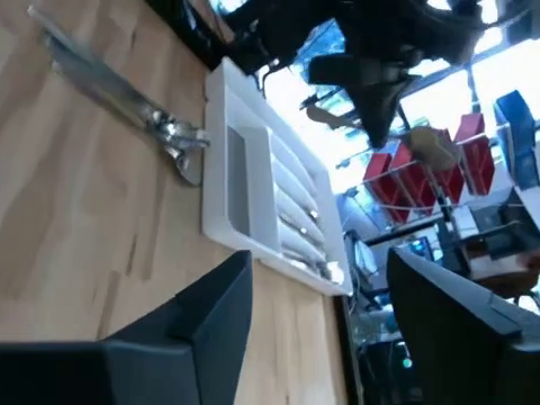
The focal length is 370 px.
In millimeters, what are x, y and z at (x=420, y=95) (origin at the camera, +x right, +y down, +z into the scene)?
(1695, -1212, 4011)

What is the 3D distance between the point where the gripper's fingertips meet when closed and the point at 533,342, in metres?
0.060

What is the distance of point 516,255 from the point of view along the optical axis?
2501 mm

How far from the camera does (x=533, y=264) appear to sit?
8.107 ft

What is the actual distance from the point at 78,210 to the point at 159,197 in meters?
0.099

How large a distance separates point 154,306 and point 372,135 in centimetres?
26.6

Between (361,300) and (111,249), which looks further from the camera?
(361,300)

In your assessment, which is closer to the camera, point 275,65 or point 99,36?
point 99,36

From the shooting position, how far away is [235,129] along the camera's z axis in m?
0.611

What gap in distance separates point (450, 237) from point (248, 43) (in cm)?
265.8

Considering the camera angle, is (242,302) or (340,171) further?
(340,171)

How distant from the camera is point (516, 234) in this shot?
95.87 inches

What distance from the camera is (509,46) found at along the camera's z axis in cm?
353.9

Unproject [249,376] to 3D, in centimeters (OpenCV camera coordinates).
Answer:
(-2.4, 20.5, 43.1)

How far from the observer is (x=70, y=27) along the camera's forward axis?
38.5cm

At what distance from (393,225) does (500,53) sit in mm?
2130

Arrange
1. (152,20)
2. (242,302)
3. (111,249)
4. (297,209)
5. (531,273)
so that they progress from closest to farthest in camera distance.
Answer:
(242,302) → (111,249) → (152,20) → (297,209) → (531,273)

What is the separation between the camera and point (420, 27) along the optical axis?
286 mm

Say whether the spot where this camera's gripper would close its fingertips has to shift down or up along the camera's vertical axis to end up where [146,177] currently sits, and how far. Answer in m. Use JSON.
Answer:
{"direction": "up", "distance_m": 0.046}

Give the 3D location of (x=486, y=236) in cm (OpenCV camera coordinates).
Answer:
(156.3, 24.7, 253.3)

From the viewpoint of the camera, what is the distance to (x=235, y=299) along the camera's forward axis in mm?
79

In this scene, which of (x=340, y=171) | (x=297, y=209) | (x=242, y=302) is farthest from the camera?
(x=340, y=171)

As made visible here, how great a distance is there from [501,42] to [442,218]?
2014 mm

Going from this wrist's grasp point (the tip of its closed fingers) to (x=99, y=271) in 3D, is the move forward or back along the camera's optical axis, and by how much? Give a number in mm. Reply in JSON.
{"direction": "forward", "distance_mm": 207}

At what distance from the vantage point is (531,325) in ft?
0.195

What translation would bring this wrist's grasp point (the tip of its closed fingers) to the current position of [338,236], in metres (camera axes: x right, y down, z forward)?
(0.125, 0.052, 0.642)

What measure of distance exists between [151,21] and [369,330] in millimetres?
3111
